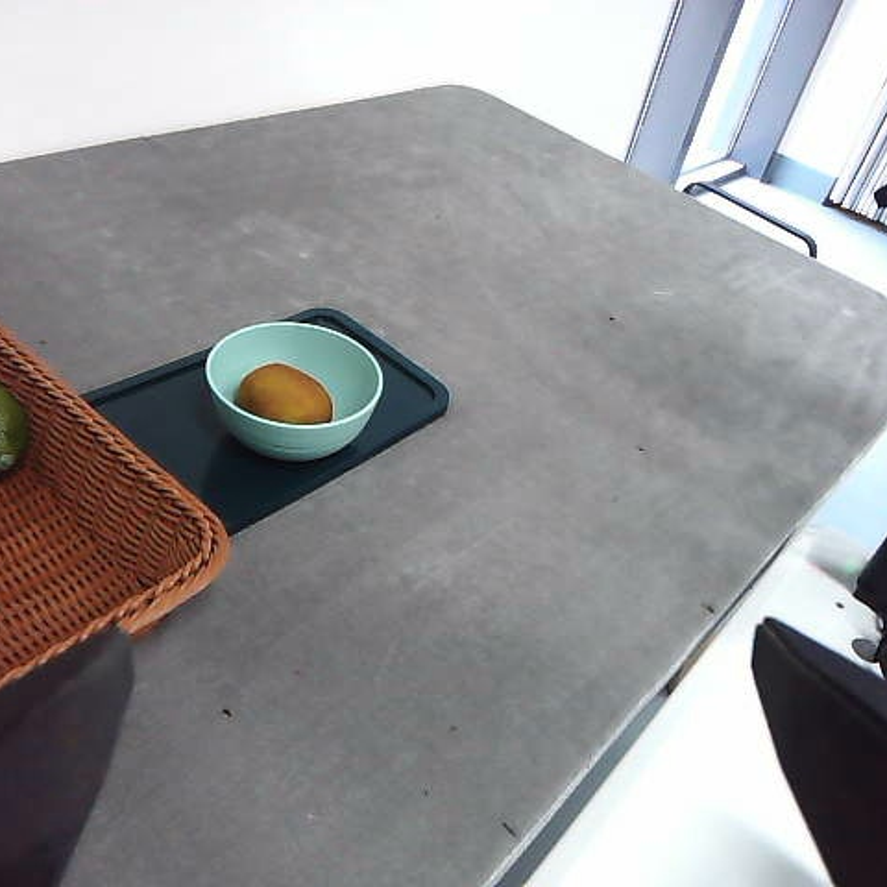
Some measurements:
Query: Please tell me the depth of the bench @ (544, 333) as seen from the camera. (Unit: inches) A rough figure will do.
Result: 31
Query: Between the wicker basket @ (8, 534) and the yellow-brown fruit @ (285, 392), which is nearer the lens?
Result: wicker basket
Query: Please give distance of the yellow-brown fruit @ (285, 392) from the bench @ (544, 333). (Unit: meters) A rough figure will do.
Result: 0.30
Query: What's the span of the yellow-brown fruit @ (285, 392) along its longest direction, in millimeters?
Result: 65
